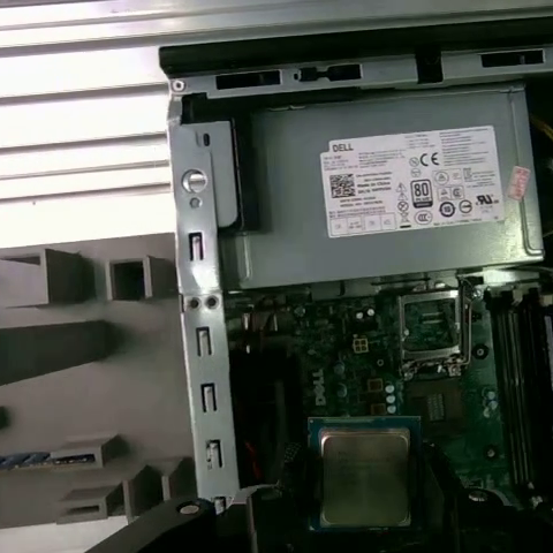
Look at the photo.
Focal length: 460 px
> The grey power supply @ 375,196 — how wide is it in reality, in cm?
8 cm
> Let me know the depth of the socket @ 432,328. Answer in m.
0.34 m
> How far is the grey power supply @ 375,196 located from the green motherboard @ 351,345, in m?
0.16 m
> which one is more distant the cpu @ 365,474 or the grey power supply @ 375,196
the grey power supply
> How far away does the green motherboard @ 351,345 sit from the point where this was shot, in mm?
337 mm
